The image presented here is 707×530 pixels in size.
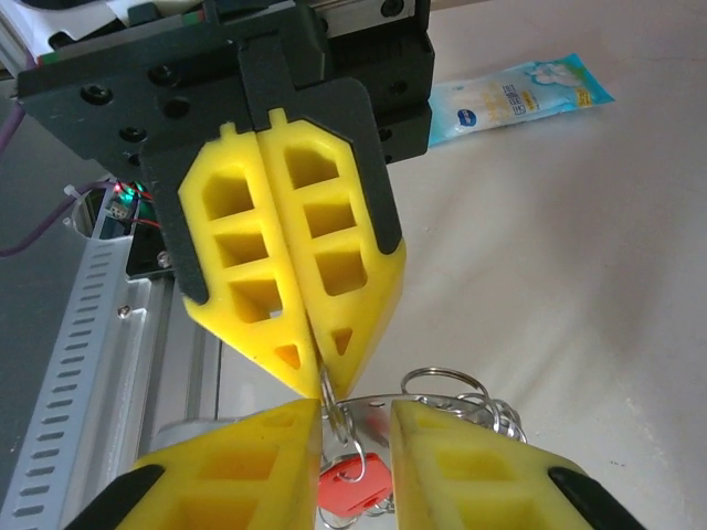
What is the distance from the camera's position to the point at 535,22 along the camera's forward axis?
0.514 metres

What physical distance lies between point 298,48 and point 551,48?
0.487 m

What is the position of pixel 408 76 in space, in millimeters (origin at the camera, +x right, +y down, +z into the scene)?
(17, -55, 127)

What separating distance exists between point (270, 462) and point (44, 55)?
0.107m

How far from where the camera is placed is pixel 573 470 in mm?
64

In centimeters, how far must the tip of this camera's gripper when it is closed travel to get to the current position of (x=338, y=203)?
4.8

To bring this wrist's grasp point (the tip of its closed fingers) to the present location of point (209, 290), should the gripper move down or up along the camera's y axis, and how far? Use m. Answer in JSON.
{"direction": "up", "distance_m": 0.028}

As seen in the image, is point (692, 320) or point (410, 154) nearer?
point (410, 154)

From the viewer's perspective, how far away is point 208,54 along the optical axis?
9.9 centimetres

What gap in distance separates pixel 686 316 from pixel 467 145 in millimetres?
218

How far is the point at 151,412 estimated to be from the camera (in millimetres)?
286

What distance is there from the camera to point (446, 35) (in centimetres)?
52.1

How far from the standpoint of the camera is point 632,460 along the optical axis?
23.4 centimetres

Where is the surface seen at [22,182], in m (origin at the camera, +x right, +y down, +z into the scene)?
(-0.344, -0.086, 0.450)

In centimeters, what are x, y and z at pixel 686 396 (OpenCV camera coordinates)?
(19.4, 7.7, 24.9)

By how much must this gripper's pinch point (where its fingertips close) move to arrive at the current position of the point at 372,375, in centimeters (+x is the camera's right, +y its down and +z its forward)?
(1.3, 3.8, 18.7)

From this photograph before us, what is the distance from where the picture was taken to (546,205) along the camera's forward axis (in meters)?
0.346

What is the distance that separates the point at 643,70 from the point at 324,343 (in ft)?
1.640

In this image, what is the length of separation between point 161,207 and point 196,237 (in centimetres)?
1.0

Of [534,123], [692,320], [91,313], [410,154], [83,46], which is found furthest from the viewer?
[534,123]

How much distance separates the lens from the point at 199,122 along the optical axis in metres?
0.101

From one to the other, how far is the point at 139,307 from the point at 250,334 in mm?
281

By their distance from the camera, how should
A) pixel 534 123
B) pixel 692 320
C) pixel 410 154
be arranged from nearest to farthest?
pixel 410 154, pixel 692 320, pixel 534 123

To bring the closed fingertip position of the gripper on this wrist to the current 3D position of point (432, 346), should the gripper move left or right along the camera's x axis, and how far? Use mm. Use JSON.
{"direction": "right", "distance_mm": 52}

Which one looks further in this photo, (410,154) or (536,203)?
(536,203)

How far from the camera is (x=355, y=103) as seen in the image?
0.315 ft

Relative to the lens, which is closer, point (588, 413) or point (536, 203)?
point (588, 413)
